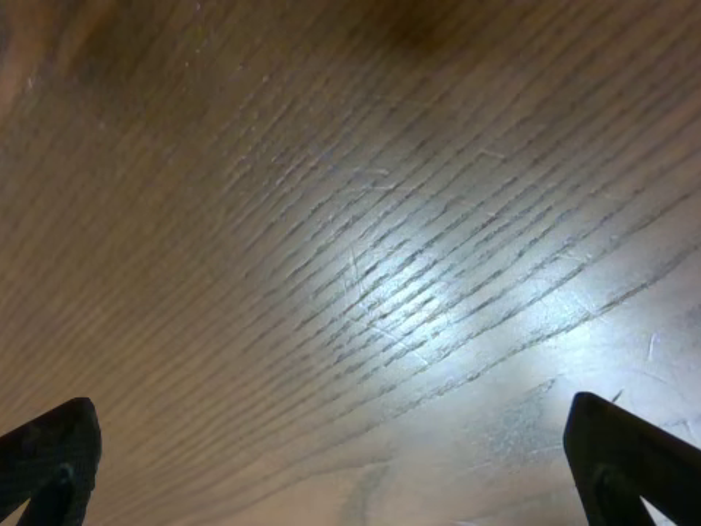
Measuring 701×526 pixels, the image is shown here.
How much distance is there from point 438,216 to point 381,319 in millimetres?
41

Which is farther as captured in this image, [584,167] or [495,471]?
[495,471]

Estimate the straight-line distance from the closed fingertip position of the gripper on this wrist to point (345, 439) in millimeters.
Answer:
103

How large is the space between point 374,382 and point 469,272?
0.056 meters

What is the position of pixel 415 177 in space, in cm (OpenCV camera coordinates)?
(1.9, -2.5, 13.8)

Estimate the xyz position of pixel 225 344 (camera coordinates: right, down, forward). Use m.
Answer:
(-0.046, 0.030, 0.173)

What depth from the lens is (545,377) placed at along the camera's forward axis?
168 millimetres

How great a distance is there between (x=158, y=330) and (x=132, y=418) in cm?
5.2

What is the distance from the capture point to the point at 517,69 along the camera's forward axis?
0.400 feet

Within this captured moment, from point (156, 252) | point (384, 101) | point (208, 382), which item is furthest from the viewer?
point (208, 382)

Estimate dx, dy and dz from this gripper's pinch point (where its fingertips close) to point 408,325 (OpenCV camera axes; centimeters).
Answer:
(2.4, -1.3, 6.7)

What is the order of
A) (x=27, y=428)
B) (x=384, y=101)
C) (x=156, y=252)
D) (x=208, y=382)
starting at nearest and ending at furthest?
(x=27, y=428) → (x=384, y=101) → (x=156, y=252) → (x=208, y=382)

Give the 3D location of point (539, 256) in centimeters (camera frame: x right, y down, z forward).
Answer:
(5.7, -0.2, 14.6)

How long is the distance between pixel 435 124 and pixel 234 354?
10.8cm

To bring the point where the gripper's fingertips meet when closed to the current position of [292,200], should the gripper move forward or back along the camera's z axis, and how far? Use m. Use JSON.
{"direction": "forward", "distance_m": 0.049}

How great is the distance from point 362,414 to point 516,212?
9.6 cm

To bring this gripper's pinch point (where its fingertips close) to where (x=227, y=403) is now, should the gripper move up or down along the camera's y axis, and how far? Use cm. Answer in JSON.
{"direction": "down", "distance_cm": 2.2}

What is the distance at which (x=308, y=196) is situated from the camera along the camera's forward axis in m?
0.143

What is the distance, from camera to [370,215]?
0.474 feet

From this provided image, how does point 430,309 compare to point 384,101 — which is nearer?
point 384,101

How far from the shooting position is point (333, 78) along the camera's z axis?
0.126 metres

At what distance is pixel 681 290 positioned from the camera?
147 mm

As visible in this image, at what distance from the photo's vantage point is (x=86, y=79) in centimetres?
13.2

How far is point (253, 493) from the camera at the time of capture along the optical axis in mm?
213

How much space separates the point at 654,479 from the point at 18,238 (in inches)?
7.42

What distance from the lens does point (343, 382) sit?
0.177m

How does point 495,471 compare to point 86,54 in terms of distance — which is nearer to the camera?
point 86,54
